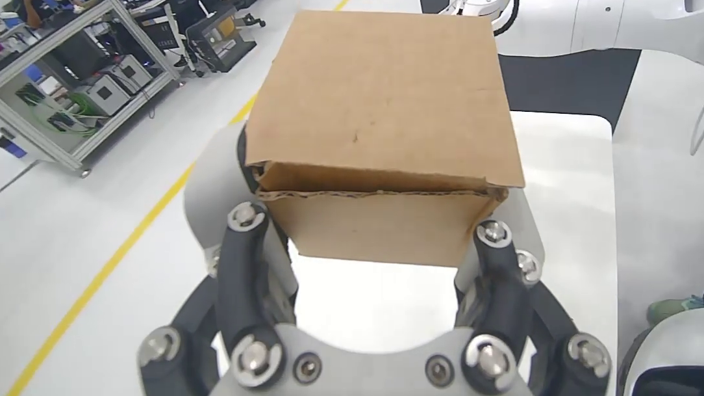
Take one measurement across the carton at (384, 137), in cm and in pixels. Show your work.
Real span ≈ 7.9 cm
Endpoints: (246, 129), (517, 145)
Span in the image = √((517 − 246)² + (145 − 129)²) = 271 px
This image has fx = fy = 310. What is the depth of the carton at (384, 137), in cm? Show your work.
Distance from the camera = focal length × real span ÷ span in the image = 310 × 7.9 ÷ 271 = 9.0 cm
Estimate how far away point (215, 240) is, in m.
0.089
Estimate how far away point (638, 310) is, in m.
0.905
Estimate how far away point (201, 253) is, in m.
1.530
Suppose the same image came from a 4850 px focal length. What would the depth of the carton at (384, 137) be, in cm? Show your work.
Distance from the camera = focal length × real span ÷ span in the image = 4850 × 7.9 ÷ 271 = 141.4 cm
